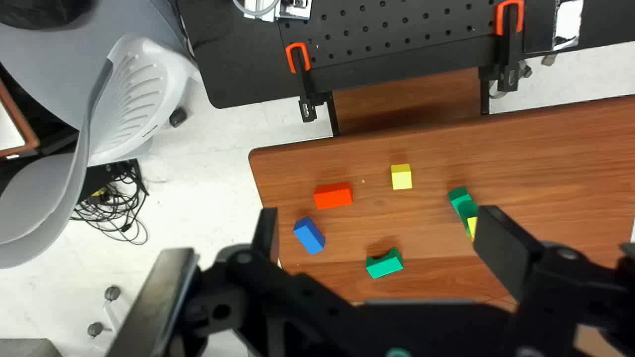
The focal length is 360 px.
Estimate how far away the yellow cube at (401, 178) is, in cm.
61.5
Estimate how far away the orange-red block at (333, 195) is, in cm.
63.5
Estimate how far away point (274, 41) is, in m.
0.527
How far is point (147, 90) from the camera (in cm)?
59.7
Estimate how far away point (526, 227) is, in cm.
61.2
